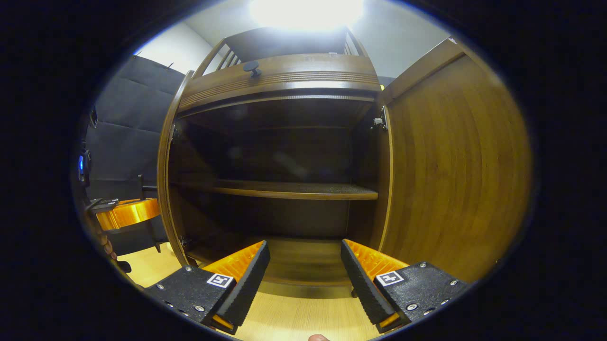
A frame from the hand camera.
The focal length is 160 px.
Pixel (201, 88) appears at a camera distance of 0.271 metres.
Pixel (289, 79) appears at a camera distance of 0.242 metres.
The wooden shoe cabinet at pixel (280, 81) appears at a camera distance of 0.245 metres.
